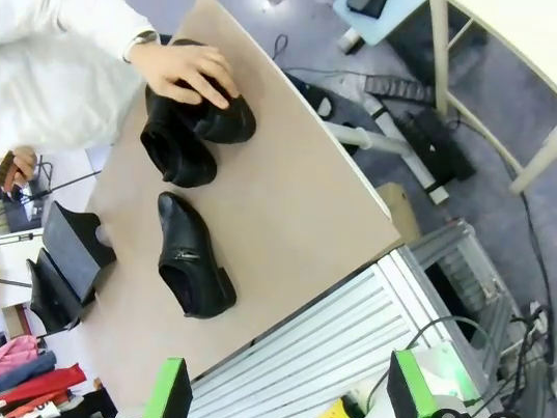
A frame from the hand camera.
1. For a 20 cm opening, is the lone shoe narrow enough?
Yes.
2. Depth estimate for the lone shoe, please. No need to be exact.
66 cm.
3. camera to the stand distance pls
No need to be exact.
95 cm.
